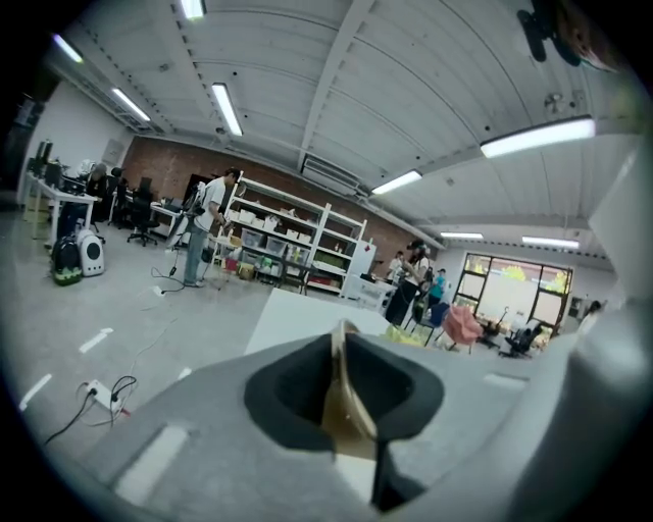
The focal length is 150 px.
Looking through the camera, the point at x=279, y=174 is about 342.4 centimetres away.
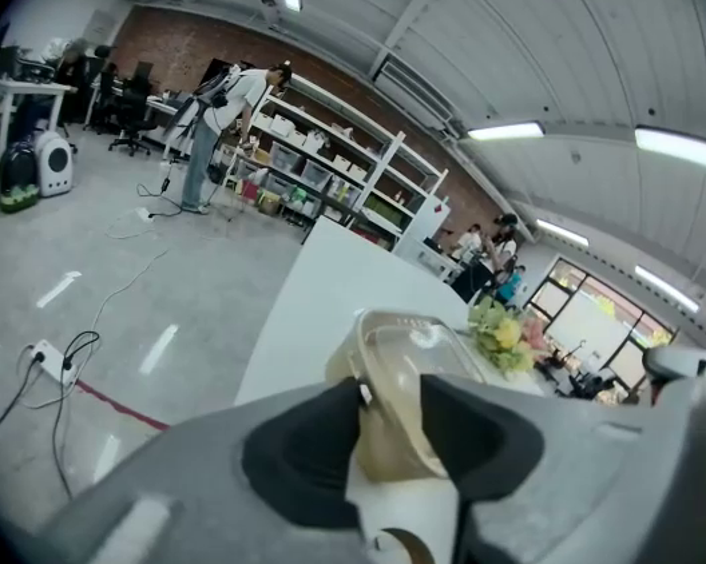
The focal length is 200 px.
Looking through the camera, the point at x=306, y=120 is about 256.6 centimetres away.
